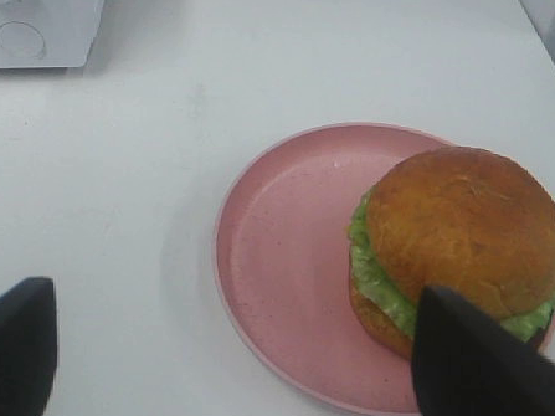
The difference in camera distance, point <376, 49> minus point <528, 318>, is 24.6 cm.
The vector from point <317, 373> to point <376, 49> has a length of 30.4 cm.
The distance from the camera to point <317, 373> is 36.3 cm.
